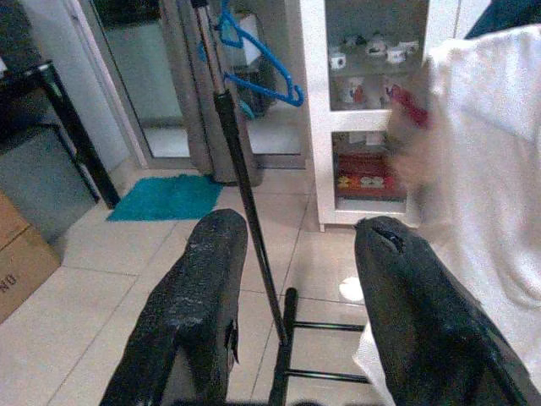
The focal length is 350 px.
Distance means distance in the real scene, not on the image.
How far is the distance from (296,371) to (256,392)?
11.1 centimetres

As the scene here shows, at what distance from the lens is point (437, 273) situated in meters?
0.068

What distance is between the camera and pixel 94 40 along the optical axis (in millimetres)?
1388

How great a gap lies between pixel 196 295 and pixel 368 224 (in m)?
0.050

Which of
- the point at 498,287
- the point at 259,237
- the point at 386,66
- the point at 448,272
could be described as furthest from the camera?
the point at 386,66

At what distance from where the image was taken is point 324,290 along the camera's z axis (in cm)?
104.9

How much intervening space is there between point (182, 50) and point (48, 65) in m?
0.515

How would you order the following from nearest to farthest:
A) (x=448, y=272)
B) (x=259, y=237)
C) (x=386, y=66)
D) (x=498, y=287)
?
(x=448, y=272)
(x=498, y=287)
(x=259, y=237)
(x=386, y=66)

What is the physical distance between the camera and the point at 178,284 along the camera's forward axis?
6.6 cm

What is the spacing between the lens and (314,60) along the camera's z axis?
2.950 ft

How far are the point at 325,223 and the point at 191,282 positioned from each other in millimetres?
1226

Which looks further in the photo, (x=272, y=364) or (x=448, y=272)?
(x=272, y=364)

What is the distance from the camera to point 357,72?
3.169 ft

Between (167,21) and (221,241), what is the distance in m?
1.277

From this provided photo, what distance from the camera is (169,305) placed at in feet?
0.201

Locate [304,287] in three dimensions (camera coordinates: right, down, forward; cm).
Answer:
(9.5, 26.2, 107.2)

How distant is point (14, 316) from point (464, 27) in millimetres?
1615

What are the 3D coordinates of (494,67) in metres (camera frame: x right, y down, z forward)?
(0.200, -0.125, 0.307)

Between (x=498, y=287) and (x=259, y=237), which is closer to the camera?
(x=498, y=287)

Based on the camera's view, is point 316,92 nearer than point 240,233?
No

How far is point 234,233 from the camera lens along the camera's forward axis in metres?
0.086

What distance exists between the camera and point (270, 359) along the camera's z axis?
2.986 feet

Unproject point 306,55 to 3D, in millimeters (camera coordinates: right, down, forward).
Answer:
(84, -391, 892)
